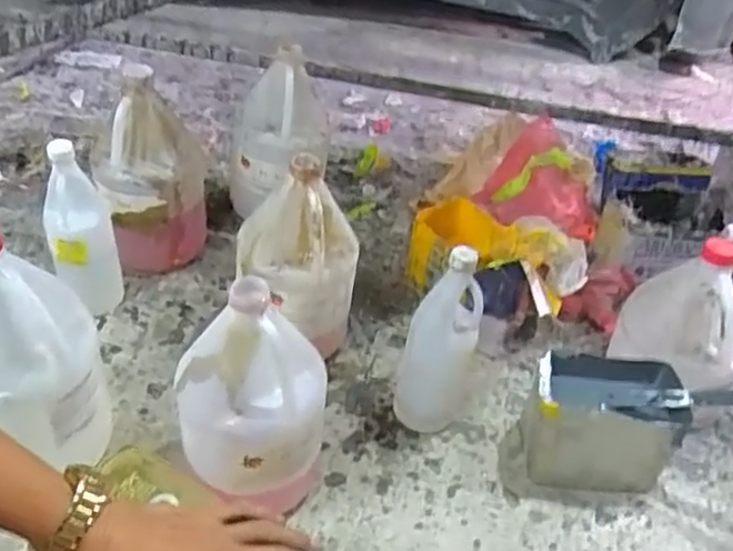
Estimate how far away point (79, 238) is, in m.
0.90
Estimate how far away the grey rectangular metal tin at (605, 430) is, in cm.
87.3
